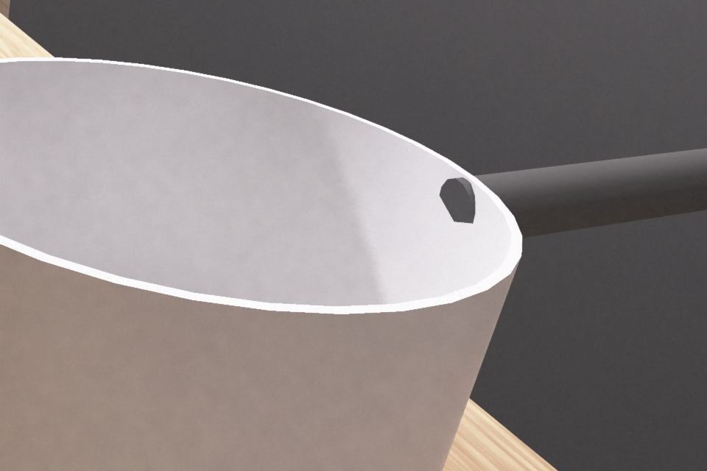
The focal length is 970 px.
Question: So how far away from us is pixel [255, 79] in this picture in m? Answer in a sentence.
Answer: Pixel [255, 79] is at a depth of 1.043 metres.

Question: What's the distance from my viewpoint to pixel [377, 160] in m? Answer in a sentence.
Answer: Looking through the camera, pixel [377, 160] is about 0.329 metres away.

Question: Please estimate how far pixel [220, 182] lies from pixel [185, 68]. Report lengths in m. Answer in a sentence.
Answer: The estimated distance from pixel [185, 68] to pixel [220, 182] is 0.843 metres.

Question: Compute the depth of pixel [185, 68] in camera coordinates. Report lengths in m. Answer in a sentence.
Answer: Pixel [185, 68] has a depth from the camera of 1.158 metres.

Question: camera to pixel [289, 455] distance pls
Report lengths in m. Answer in a sentence.
Answer: The photo places pixel [289, 455] at a depth of 0.205 metres.

Question: For this image, determine the depth of pixel [317, 129]. Report lengths in m. Answer in a sentence.
Answer: The distance between the lens and pixel [317, 129] is 0.337 metres.

Question: I want to know how far pixel [144, 168] is from the camera. Report lengths in m. Answer in a sentence.
Answer: From where the picture was taken, pixel [144, 168] is about 0.341 metres away.

Question: Please report the distance between the lens and pixel [220, 182]. Report lengths in m. Answer in a sentence.
Answer: Pixel [220, 182] has a depth from the camera of 0.349 metres.

